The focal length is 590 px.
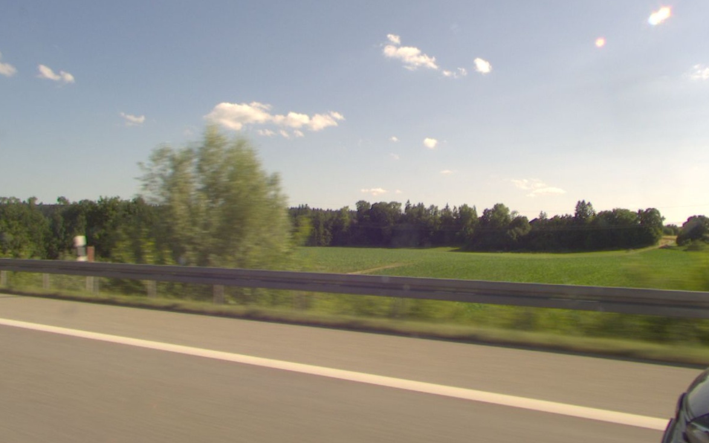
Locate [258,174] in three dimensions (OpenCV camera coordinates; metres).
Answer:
(-3.15, -1.47, 19.55)

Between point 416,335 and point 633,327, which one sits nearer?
point 416,335

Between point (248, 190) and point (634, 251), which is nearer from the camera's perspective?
point (634, 251)

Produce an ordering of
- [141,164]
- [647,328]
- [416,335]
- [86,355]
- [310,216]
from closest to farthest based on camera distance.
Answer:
[86,355] → [416,335] → [647,328] → [310,216] → [141,164]

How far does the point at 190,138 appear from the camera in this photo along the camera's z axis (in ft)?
66.7

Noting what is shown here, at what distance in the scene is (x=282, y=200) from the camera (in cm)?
2323

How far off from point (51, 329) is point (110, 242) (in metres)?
11.0

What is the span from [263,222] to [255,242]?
0.72 meters

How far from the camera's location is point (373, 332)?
843cm

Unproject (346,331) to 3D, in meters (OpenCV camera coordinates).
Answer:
(-0.13, 1.52, 8.53)

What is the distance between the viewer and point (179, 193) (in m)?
18.6

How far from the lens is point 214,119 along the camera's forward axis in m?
20.8

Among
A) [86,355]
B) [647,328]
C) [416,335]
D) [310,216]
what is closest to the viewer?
[86,355]

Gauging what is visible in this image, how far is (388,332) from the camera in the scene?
8454mm

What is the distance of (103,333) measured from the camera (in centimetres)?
846

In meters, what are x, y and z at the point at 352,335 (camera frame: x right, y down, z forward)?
(-0.04, 1.52, 8.26)

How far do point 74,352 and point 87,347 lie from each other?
0.26m

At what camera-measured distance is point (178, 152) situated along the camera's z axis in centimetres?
1962

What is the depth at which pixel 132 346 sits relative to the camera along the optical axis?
7.53 metres

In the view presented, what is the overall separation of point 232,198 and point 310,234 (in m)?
2.94

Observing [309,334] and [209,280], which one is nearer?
[309,334]

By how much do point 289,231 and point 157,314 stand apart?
32.4 ft

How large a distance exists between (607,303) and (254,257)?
11.5 m
